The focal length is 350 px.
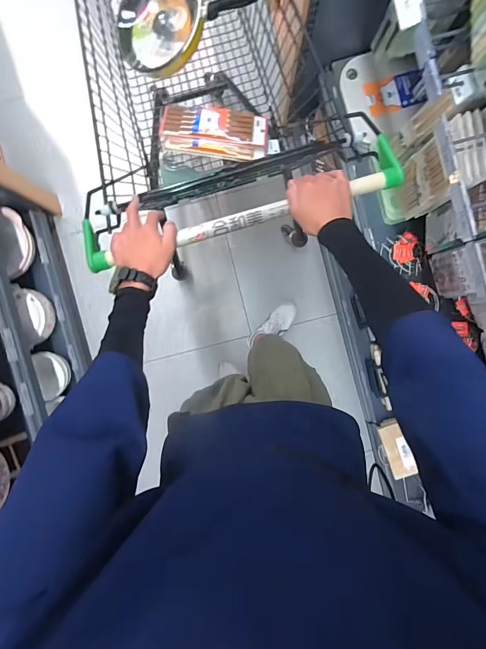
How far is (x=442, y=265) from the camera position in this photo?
0.963m

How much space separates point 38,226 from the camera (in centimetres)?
141.7

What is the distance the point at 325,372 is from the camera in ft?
5.101

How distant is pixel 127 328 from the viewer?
50.8 cm

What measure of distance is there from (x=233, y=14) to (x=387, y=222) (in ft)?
2.526

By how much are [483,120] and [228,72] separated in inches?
30.10

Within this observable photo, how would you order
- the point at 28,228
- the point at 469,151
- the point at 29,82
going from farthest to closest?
the point at 29,82, the point at 28,228, the point at 469,151

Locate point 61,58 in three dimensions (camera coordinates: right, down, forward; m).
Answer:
(-0.796, -1.165, 1.550)

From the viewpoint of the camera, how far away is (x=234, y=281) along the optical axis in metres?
1.578

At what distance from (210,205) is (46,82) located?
88.9cm

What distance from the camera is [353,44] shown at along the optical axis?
1061mm

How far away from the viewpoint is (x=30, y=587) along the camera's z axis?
251mm

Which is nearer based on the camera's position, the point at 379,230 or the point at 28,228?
the point at 379,230

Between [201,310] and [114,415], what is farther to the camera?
[201,310]

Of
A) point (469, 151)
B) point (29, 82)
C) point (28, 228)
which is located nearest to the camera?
point (469, 151)

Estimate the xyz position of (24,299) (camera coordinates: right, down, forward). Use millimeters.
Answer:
(-797, -91, 1289)

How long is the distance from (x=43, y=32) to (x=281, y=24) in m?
1.396

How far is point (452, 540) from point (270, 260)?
1365mm

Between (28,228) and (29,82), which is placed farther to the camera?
(29,82)

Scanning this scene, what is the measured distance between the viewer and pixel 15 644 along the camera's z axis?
22.0 centimetres

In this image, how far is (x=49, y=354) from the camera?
1.361m

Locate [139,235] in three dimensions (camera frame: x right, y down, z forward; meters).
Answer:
(-0.165, -0.143, 0.565)

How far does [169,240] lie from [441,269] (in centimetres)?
77.7
